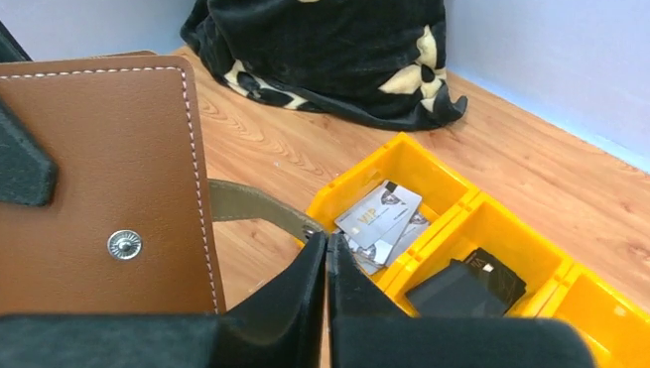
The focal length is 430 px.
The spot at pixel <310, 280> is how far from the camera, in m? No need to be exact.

Maybe 0.10 meters.

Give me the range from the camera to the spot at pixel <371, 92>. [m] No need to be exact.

That's 0.60 meters.

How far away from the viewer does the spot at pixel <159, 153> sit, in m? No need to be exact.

Roughly 0.12 meters from the viewpoint.

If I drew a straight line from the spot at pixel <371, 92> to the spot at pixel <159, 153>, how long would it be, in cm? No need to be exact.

Close to 51 centimeters.

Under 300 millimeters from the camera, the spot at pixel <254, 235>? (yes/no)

No.

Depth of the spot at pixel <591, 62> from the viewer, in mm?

It's 586 millimeters away.

